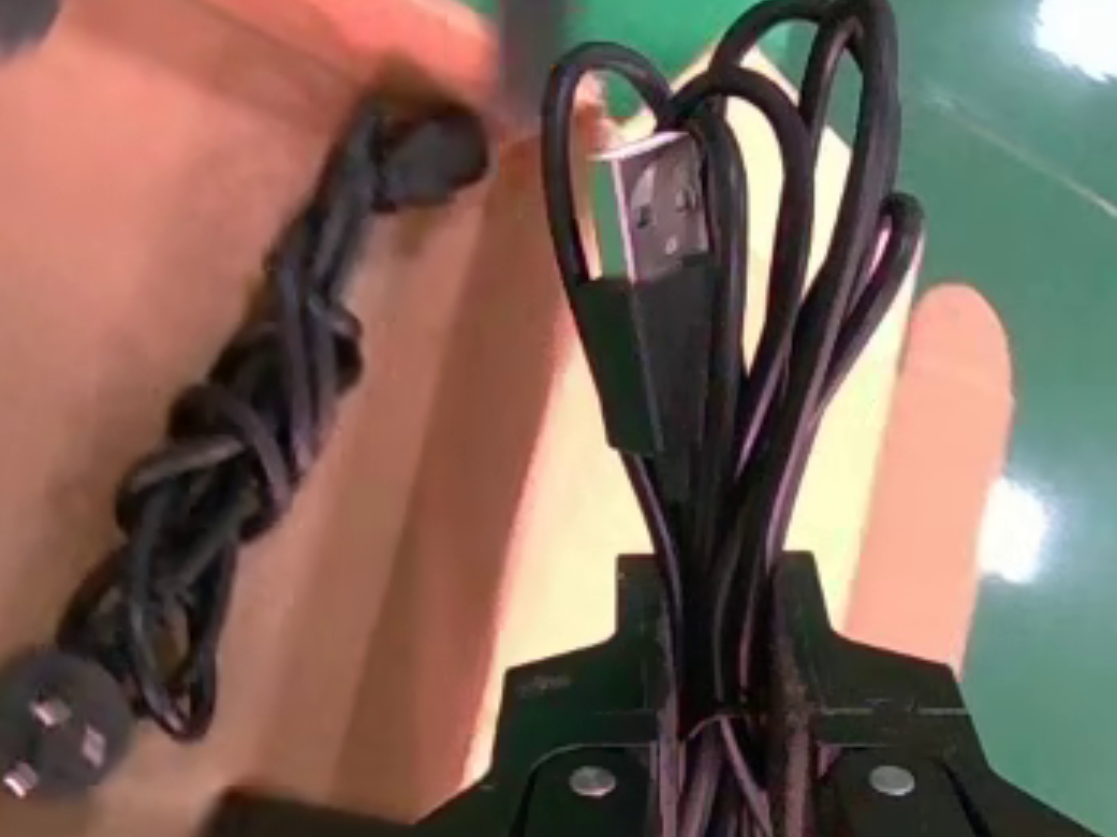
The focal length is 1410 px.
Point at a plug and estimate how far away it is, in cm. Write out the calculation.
Position in the image: (53, 722)
Opposite edges: (49, 648), (49, 796)
Size in the image = 796 - 648 = 148 px
Real size: about 3.5 cm
Distance from the camera = focal length * real size / size in the image = 1410 * 3.5 / 148 = 33.3 cm
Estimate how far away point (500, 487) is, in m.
0.374
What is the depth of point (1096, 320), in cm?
56.9
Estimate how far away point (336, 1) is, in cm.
35.7
